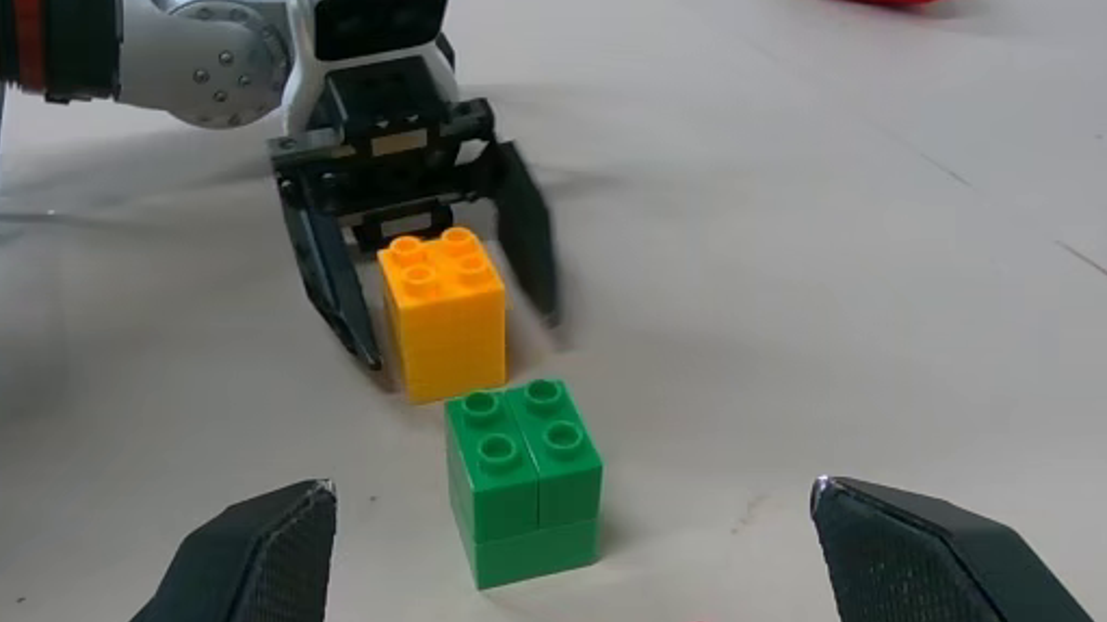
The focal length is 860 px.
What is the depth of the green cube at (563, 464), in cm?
20.3
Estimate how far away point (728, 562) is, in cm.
21.4
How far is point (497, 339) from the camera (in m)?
0.248
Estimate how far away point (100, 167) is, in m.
0.368
